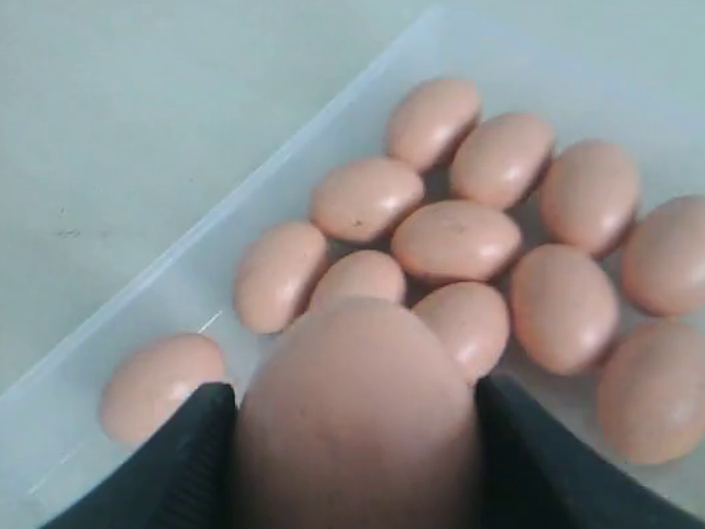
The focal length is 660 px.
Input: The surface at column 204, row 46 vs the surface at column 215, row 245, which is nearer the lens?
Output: the surface at column 215, row 245
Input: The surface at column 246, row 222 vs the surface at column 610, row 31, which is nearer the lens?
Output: the surface at column 246, row 222
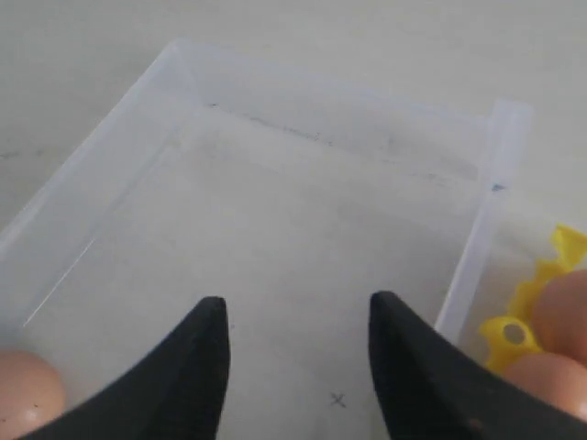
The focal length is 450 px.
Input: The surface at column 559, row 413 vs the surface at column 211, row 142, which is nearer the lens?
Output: the surface at column 559, row 413
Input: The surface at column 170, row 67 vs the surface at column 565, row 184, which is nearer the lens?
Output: the surface at column 565, row 184
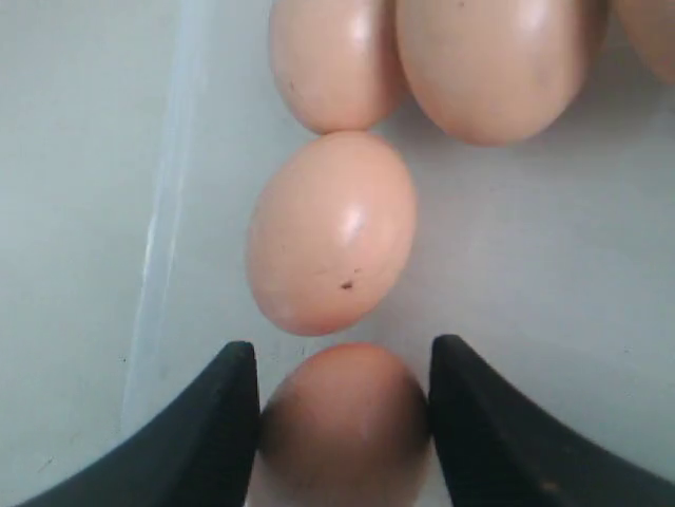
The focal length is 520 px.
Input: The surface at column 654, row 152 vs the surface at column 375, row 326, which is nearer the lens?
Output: the surface at column 654, row 152
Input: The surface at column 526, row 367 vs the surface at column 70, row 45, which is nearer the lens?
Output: the surface at column 526, row 367
